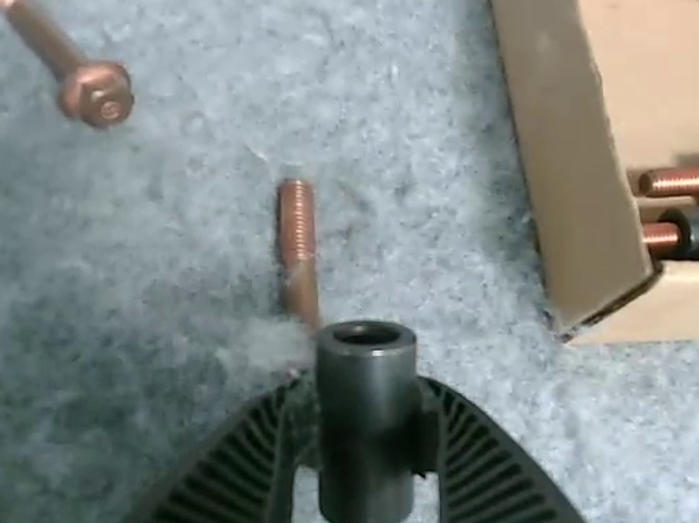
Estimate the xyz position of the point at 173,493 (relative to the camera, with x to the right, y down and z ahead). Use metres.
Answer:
(-0.025, 0.033, 0.089)

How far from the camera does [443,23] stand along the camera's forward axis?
0.220 m

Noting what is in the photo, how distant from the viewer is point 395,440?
0.372 feet

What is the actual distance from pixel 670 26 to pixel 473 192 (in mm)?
118

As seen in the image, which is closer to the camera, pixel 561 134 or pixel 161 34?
pixel 561 134

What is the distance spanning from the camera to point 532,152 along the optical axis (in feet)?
0.625

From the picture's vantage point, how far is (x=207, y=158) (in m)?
0.184

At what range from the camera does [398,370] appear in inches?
4.39

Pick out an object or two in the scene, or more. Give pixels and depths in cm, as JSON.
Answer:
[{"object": "black sleeve", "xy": [363, 416], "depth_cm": 11.1}, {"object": "cardboard box", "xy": [548, 149], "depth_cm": 17.9}]

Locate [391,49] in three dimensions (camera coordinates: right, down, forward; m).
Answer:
(0.014, -0.072, 0.211)

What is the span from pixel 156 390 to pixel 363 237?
69mm

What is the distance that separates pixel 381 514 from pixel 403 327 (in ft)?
0.115

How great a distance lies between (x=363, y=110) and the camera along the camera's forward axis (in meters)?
0.199

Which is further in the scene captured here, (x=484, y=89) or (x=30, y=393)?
(x=484, y=89)

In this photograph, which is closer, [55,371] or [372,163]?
[55,371]

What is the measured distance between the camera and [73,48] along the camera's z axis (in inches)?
7.17

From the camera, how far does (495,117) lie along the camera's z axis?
0.675ft

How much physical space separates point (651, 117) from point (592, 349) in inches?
3.71
